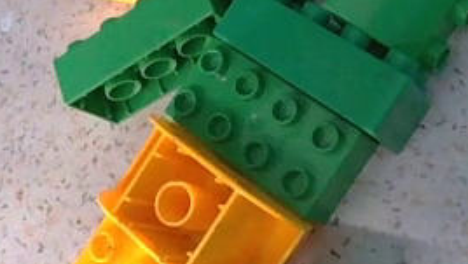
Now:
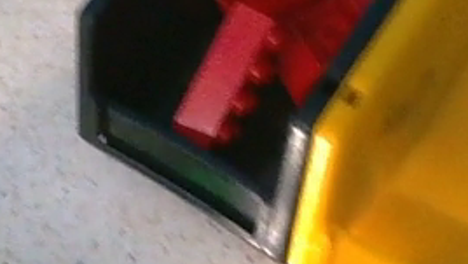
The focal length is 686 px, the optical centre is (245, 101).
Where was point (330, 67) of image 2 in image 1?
out of view
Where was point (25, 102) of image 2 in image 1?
out of view
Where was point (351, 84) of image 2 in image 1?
out of view
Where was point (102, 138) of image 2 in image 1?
out of view
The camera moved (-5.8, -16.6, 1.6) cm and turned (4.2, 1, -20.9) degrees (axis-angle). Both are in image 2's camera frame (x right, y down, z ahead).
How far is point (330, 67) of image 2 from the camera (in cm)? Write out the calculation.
Same point in image 1: out of view, so can't triangulate
Depth by eye ~ 24.3 cm
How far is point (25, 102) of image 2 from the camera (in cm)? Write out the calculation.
Same point in image 1: out of view, so can't triangulate
Depth by eye ~ 37.9 cm
